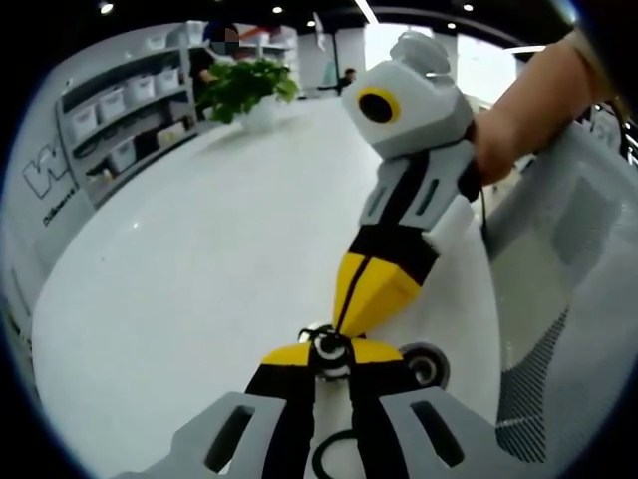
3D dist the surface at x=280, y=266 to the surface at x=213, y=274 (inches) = 2.9
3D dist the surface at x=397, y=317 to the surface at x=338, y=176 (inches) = 9.5
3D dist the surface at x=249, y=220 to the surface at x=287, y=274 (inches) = 4.3
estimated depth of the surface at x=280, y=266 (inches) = 7.8
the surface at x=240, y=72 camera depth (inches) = 18.2
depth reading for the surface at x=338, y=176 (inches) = 12.7
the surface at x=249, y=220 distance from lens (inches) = 10.1
